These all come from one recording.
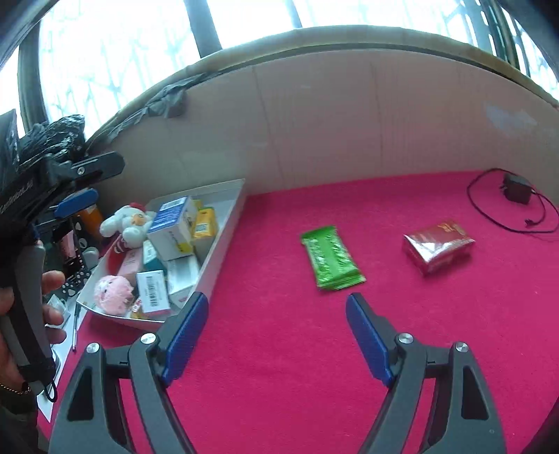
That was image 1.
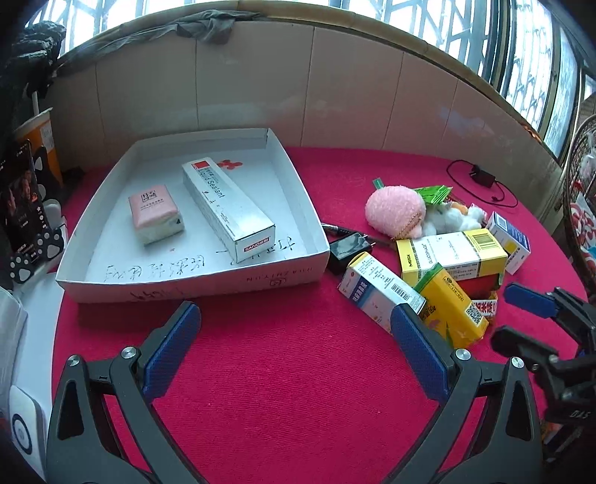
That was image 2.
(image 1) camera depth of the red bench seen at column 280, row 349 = 17.9 cm.
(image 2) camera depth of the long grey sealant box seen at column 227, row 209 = 21.4 cm.
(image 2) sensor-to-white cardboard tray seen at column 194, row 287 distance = 15.8 cm.
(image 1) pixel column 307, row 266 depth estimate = 25.2 cm.
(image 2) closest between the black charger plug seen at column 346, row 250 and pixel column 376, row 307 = Pixel column 376, row 307.
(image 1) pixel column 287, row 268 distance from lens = 25.8 cm.
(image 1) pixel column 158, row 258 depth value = 27.3 cm.
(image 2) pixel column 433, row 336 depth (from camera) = 7.8 cm.
